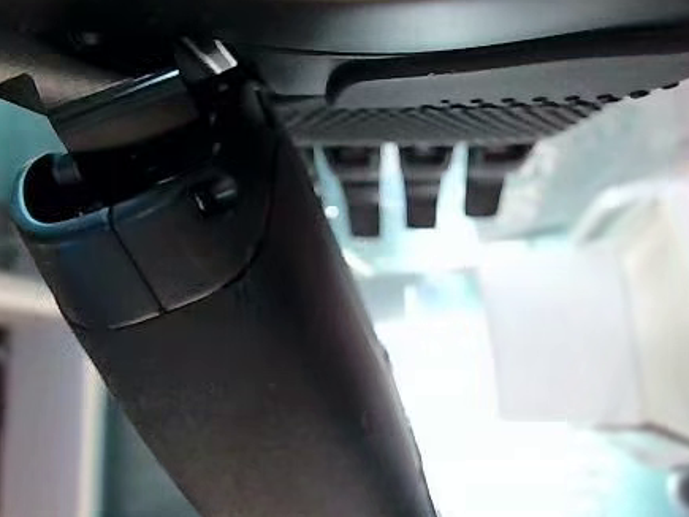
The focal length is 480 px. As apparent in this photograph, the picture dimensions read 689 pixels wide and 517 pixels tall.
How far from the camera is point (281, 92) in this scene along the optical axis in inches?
2.68

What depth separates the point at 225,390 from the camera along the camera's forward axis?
0.232 ft

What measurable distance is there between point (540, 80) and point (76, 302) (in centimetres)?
6.8

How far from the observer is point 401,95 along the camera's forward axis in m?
0.070

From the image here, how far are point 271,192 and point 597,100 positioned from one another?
5.2 cm

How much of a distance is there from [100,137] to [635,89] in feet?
0.245

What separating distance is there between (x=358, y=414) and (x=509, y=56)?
0.058 metres

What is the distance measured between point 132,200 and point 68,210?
0.043 ft

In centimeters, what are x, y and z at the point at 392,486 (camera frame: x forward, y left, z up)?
(8.8, -0.9, -4.3)

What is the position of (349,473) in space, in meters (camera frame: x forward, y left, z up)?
(0.082, -0.001, -0.038)

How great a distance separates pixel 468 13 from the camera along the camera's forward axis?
0.184 ft

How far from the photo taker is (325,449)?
7.9cm

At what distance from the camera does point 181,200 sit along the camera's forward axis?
0.193 feet

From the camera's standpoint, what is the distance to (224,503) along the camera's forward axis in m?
0.080

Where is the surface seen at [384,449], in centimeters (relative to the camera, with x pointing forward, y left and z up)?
(8.6, -0.7, -3.6)

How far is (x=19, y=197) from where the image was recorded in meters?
0.063

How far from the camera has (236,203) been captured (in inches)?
2.43
